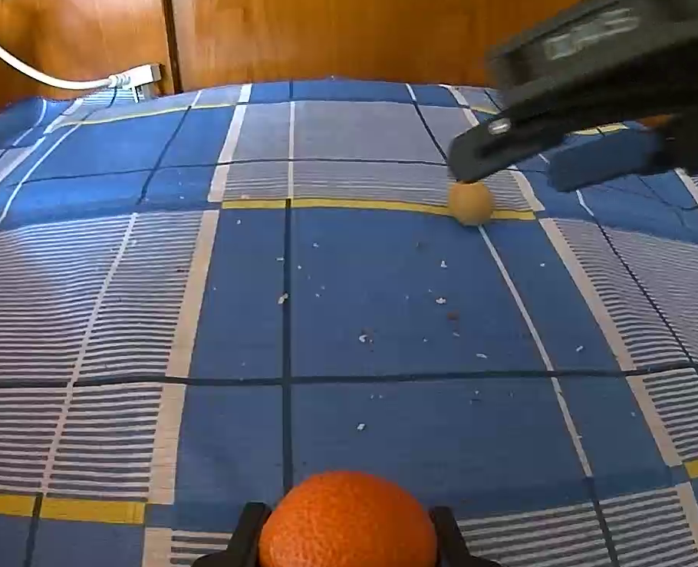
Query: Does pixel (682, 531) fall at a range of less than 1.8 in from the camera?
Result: No.
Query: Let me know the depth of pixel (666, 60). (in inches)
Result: Roughly 3.2 in.
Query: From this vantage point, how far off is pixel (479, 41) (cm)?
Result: Roughly 41.2 cm.
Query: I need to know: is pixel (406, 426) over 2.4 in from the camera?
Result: Yes.
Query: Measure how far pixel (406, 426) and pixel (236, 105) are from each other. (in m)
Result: Roughly 0.295 m.
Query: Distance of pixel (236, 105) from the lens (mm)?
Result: Roughly 344 mm.
